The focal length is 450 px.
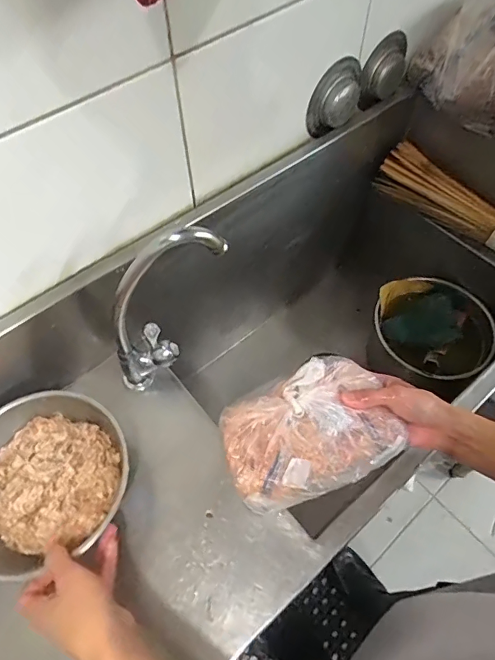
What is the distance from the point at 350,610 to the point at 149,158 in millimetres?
1238

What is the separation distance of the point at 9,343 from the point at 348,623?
114.4 centimetres

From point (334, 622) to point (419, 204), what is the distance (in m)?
1.090

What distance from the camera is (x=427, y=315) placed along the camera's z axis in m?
0.808

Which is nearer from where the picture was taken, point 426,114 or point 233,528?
point 233,528

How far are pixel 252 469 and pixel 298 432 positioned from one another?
64 mm

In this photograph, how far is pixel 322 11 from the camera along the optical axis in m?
0.537

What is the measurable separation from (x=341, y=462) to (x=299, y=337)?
45.6 cm

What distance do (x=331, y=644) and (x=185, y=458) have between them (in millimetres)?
950

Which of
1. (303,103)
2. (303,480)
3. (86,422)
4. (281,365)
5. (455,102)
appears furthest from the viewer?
(281,365)

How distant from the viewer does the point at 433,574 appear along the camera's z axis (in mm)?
1261

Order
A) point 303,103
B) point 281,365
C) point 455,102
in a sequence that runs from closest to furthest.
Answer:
point 455,102 → point 303,103 → point 281,365

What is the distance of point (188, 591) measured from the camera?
482 millimetres

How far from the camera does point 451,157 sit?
2.253 feet

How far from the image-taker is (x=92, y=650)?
1.164ft

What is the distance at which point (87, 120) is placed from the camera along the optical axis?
41.9cm

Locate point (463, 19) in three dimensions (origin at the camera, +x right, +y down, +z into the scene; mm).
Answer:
(288, -412, 594)

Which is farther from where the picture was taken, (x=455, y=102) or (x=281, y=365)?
(x=281, y=365)

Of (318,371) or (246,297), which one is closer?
(318,371)

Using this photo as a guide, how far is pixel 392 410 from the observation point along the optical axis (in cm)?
50.3

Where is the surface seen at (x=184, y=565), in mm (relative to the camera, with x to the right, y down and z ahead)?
(-70, 260, 494)

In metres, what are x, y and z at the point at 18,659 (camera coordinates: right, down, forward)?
(-0.231, 0.333, 0.451)

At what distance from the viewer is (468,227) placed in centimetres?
70.7
